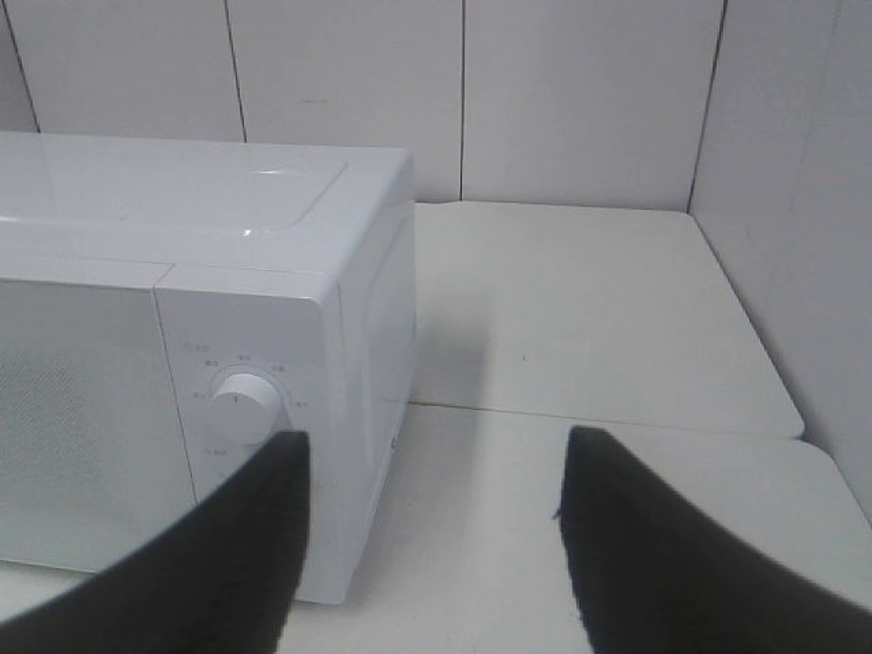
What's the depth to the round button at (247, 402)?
approx. 14.6 in
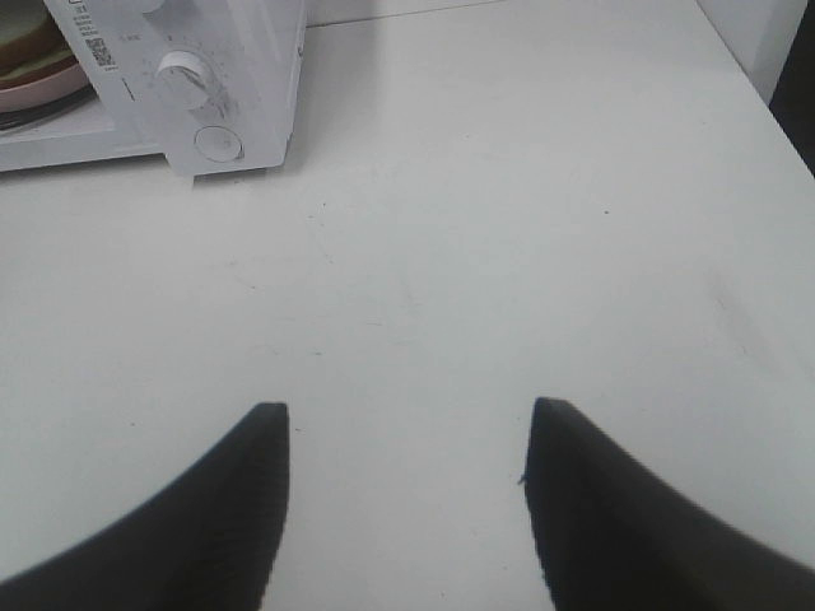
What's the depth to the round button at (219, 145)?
approx. 19.9 in
